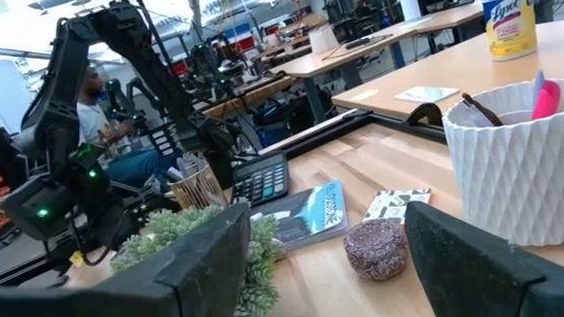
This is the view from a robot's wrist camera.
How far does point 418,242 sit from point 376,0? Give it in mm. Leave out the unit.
5307
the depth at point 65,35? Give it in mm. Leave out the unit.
535
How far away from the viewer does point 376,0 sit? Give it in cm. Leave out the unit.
470.9
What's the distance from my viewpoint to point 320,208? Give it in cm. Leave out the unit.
47.4
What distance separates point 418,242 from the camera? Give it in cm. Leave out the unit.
9.8
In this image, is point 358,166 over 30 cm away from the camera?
yes
